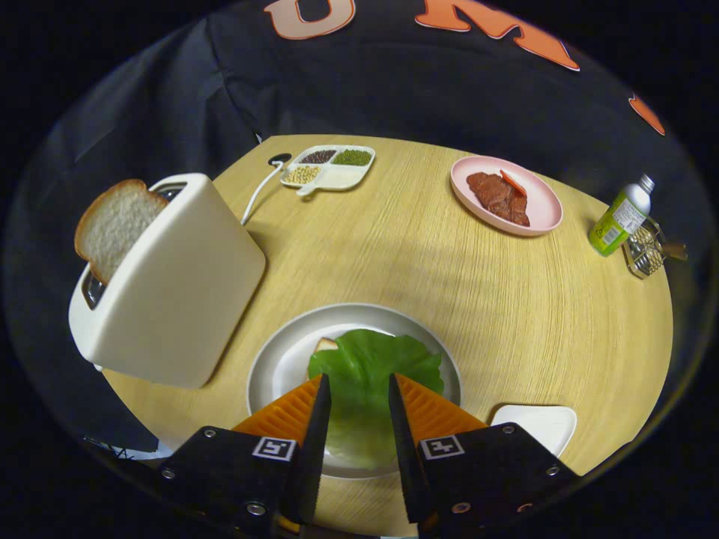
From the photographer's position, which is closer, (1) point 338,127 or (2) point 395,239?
(2) point 395,239

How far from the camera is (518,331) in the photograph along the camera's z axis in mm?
231

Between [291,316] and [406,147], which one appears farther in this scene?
[406,147]

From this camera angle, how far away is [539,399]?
7.10 inches

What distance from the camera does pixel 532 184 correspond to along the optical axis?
35.5cm

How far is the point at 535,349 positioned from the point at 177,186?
43.1 centimetres

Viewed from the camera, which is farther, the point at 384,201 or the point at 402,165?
the point at 402,165

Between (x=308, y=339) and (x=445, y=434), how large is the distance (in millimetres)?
186

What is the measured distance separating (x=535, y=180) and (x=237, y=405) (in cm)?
61.3

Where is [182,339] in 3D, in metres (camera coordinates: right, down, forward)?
(-0.167, 0.073, 0.178)

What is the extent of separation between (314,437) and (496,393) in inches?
8.44

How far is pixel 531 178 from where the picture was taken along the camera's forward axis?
355 mm

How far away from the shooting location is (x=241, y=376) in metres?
0.228

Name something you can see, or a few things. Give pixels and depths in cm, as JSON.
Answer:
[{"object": "toaster", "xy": [174, 284], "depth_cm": 16.3}, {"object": "white round plate", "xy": [278, 359], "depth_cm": 22.4}]

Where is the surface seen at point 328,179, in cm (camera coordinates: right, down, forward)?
(-5.2, -17.6, 38.9)

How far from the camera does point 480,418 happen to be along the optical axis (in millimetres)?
183

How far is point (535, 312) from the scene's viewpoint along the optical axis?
0.238 metres

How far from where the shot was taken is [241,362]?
0.782 ft
